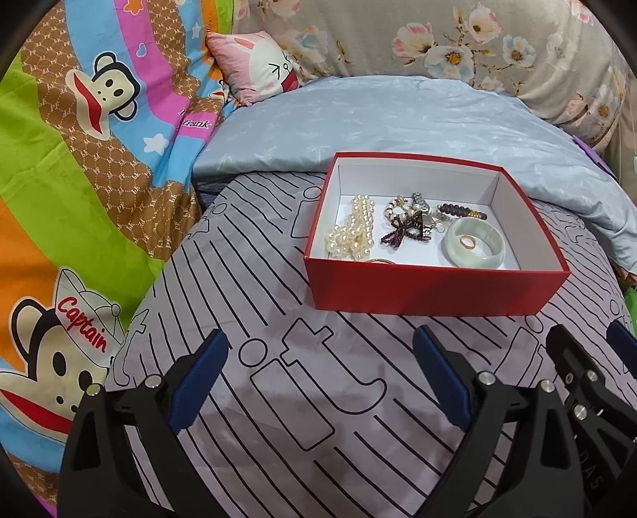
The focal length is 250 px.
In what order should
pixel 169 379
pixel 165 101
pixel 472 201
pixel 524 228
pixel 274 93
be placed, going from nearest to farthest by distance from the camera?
1. pixel 169 379
2. pixel 524 228
3. pixel 472 201
4. pixel 165 101
5. pixel 274 93

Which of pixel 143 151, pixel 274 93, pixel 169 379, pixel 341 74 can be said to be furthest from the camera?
pixel 341 74

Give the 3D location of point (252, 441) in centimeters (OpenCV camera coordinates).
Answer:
(-4.8, 13.3, 13.8)

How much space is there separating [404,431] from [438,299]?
10.2cm

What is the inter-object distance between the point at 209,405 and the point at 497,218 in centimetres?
38.3

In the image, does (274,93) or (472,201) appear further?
(274,93)

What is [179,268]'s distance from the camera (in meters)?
0.260

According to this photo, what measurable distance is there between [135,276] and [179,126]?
38.9cm

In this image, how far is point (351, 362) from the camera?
0.176 metres

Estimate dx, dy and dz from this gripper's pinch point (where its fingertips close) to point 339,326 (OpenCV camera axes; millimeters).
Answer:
(18, 21, 67)

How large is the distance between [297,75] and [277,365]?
111.5 cm

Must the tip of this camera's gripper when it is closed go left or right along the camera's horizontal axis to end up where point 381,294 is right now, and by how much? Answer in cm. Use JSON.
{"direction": "right", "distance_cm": 4.7}

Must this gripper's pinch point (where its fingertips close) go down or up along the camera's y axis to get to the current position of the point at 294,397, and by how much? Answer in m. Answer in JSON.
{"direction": "down", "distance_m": 0.067}

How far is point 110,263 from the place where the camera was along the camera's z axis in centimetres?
23.7

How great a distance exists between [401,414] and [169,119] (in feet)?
2.120

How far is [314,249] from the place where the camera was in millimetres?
185

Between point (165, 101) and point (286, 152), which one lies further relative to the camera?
point (165, 101)

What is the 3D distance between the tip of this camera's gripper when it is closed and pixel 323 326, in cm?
7.2

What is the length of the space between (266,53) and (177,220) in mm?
753

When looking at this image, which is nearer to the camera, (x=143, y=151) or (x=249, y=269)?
(x=249, y=269)

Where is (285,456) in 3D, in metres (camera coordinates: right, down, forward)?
(-0.023, 0.138, 0.130)

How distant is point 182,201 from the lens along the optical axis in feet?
1.265

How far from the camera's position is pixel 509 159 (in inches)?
12.25

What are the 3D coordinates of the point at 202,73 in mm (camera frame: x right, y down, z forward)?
(-364, -585, 541)

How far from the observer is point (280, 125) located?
473mm

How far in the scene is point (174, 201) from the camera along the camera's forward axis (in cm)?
35.2

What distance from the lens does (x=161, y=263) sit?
0.340 metres
